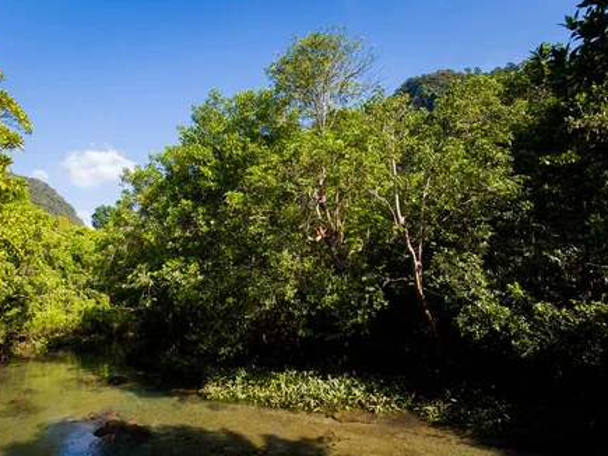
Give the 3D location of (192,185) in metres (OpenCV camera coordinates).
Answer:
(-6.49, -2.46, 24.52)

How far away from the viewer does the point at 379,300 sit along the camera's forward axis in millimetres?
16279

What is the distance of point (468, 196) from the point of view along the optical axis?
17.5 m

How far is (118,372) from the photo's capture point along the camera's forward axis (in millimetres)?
25027

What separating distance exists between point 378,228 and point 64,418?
15.0 m

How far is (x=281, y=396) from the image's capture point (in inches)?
708

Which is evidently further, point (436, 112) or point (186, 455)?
point (436, 112)

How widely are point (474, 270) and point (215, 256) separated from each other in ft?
39.6

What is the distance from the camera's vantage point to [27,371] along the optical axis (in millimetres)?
24863

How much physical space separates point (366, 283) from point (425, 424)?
5605 millimetres

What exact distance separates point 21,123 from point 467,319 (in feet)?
54.7

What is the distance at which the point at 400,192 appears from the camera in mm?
18068

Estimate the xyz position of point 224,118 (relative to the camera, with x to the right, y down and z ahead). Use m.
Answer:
(-4.76, -6.49, 25.44)

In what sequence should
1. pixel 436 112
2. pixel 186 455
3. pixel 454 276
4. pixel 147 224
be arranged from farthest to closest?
pixel 147 224 → pixel 436 112 → pixel 454 276 → pixel 186 455

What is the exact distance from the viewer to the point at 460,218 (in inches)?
694

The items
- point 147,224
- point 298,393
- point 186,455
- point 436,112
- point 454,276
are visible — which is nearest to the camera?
point 186,455

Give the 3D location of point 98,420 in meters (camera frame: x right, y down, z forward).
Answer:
(-8.04, 7.52, 15.97)

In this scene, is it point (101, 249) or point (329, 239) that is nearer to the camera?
point (329, 239)

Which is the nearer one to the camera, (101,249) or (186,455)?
(186,455)

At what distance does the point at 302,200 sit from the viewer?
1873cm

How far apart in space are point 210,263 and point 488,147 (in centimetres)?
1302

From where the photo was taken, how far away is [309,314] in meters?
20.5

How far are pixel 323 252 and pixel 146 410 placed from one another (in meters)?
10.3
